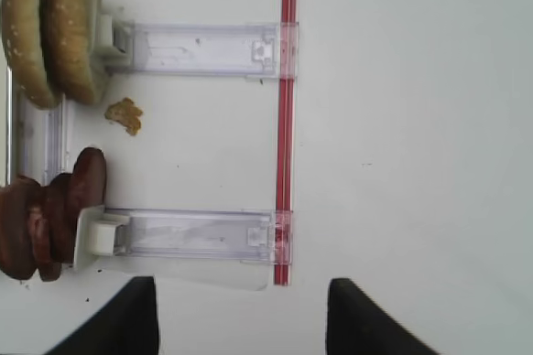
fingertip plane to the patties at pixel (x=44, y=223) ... 5in
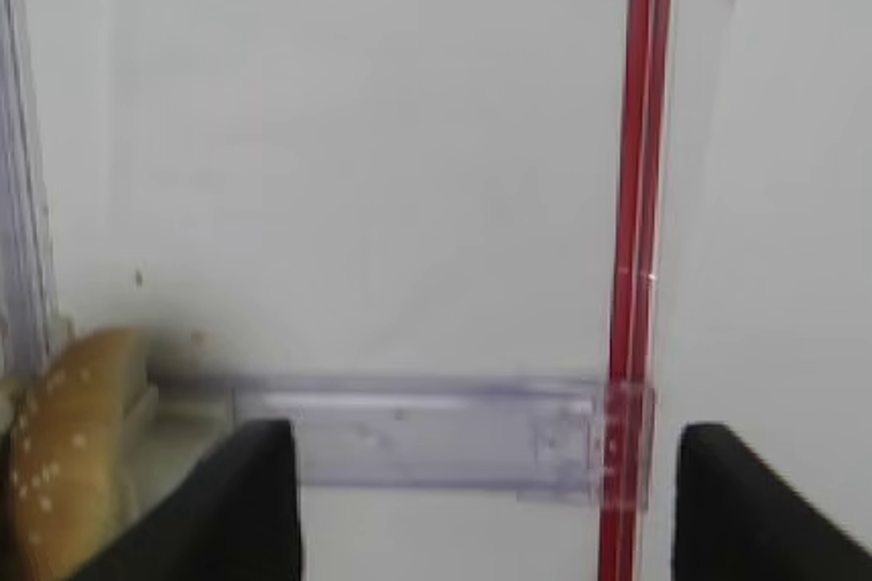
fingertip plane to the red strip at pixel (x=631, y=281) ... 6in
